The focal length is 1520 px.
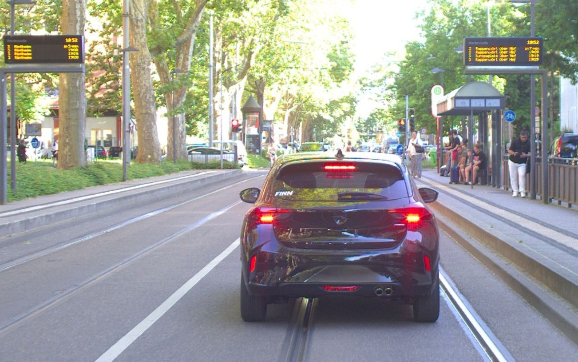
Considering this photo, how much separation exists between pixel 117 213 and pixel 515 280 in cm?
1612

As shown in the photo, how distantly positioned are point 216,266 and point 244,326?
20.1 feet

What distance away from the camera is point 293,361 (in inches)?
427

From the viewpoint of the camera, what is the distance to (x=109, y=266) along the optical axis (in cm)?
1893

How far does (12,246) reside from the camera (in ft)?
72.0

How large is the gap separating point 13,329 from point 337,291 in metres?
2.82

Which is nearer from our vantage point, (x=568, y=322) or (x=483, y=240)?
(x=568, y=322)

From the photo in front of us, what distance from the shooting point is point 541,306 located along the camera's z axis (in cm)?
1400

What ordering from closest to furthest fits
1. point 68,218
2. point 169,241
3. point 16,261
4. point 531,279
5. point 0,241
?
point 531,279
point 16,261
point 0,241
point 169,241
point 68,218

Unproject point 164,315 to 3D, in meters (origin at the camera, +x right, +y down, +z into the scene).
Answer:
(-1.09, 1.17, 13.36)

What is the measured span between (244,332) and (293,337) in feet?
1.60

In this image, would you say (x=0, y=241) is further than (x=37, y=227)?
No

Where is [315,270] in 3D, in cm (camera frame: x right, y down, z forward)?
(21, 70, 1203)

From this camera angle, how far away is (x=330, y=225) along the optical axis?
12.1 meters

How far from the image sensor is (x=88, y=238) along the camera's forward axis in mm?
24815

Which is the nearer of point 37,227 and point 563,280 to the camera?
point 563,280

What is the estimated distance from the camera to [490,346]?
457 inches

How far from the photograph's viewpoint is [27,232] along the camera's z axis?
23.7 m

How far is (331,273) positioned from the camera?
12.1 metres

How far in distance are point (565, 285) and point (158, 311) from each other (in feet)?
12.4

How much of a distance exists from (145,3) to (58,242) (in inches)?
1674

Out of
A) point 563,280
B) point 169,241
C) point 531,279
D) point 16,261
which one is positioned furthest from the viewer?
point 169,241

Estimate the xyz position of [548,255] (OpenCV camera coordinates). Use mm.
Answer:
(2774, 787, 16209)
